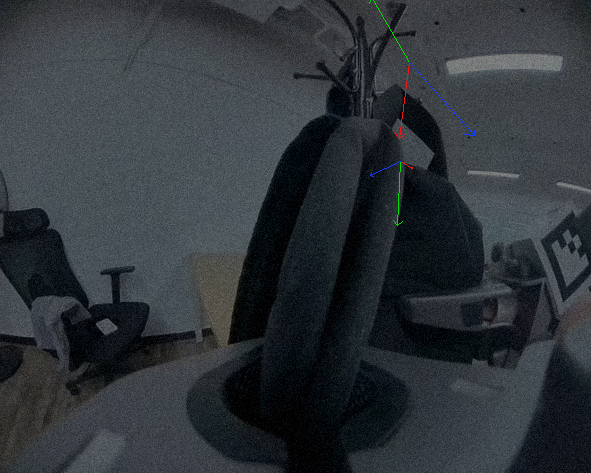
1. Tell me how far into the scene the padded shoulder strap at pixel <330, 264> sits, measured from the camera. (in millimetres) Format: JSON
{"answer_mm": 67}
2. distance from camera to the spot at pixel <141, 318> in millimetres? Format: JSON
{"answer_mm": 650}
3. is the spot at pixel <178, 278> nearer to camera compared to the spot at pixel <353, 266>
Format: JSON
{"answer": false}
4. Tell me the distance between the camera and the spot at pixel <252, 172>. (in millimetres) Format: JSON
{"answer_mm": 1353}
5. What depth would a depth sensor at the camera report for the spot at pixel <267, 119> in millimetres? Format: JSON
{"answer_mm": 1356}
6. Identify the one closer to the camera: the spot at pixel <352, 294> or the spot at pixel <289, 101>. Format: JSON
{"answer": "spot at pixel <352, 294>"}
